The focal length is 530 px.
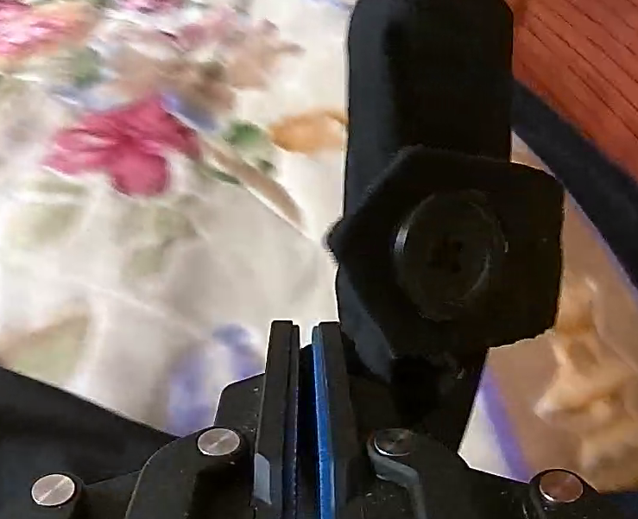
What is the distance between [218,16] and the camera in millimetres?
638

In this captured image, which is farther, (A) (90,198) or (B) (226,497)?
(A) (90,198)

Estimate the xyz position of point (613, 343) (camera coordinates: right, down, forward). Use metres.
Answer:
(0.201, 0.061, 0.331)

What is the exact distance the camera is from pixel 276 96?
1.704ft

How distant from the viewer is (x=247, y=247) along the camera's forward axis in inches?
15.14

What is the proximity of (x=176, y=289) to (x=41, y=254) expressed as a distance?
102mm

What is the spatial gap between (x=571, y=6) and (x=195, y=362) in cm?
68.7

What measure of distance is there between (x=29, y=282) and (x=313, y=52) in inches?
15.66

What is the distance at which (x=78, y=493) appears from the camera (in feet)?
0.23

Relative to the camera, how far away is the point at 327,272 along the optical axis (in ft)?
1.25

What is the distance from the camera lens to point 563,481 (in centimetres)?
7.2

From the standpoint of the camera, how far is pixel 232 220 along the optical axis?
398 mm

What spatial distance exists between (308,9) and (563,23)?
1.210 feet

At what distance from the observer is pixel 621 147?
1.945 feet

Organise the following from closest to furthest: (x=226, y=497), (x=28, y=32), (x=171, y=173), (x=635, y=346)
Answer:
(x=226, y=497)
(x=635, y=346)
(x=171, y=173)
(x=28, y=32)

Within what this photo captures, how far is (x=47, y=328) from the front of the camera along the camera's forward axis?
11.95 inches

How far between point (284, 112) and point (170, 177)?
5.48 inches

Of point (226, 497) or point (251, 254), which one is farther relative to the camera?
point (251, 254)

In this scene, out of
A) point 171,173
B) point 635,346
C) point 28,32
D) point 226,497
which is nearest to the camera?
point 226,497

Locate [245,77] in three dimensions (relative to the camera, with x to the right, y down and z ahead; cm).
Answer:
(-7.6, -18.7, 53.7)

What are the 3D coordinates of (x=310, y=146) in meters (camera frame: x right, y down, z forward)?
(-0.007, -0.099, 0.469)

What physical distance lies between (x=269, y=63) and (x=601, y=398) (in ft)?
1.50
